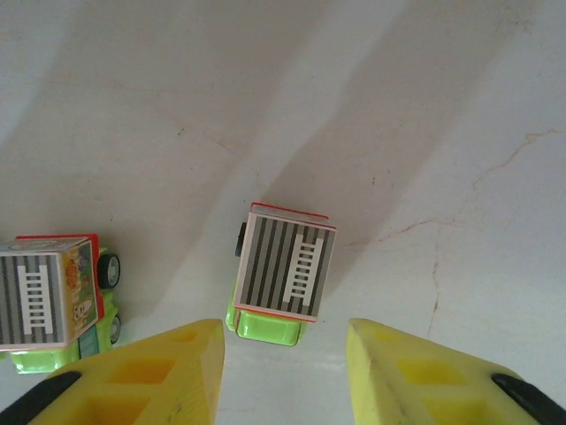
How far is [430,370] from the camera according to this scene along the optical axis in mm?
71

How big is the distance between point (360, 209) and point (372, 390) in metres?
0.077

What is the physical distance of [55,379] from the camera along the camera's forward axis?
6.1 cm

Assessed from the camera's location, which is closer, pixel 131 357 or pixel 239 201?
pixel 131 357

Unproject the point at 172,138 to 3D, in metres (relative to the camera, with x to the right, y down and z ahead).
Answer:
(-0.041, -0.028, 0.131)

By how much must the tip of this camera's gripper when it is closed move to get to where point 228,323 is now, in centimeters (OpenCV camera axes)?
(-2.1, 0.7, 3.4)

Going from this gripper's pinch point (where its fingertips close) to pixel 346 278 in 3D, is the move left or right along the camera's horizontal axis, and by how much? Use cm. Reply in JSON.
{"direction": "right", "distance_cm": 2.4}

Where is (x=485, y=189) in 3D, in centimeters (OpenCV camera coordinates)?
(8.1, -0.9, 13.7)

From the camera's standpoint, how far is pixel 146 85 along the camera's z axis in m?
0.129

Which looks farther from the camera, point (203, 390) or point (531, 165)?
point (531, 165)

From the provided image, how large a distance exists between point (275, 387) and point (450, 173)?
11.1cm

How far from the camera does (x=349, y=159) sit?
13.4 cm

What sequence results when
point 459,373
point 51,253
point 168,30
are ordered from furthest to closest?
point 168,30, point 51,253, point 459,373

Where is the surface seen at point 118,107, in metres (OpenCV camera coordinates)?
(-0.061, -0.039, 0.129)

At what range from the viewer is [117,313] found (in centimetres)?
13.6

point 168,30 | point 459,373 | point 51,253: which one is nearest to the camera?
point 459,373

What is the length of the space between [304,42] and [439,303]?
11.6cm

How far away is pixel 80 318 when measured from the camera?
0.352ft

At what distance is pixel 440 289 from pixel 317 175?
68 millimetres

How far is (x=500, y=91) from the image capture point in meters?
0.133

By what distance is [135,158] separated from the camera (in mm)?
131

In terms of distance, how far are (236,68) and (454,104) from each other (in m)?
0.084

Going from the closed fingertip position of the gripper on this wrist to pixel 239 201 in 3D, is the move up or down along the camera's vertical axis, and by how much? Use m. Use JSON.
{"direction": "up", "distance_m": 0.038}

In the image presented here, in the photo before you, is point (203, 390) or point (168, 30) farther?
point (168, 30)

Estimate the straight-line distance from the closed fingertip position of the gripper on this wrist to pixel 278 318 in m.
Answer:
0.012

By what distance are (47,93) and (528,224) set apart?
193 millimetres

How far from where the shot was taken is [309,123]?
13.2 cm
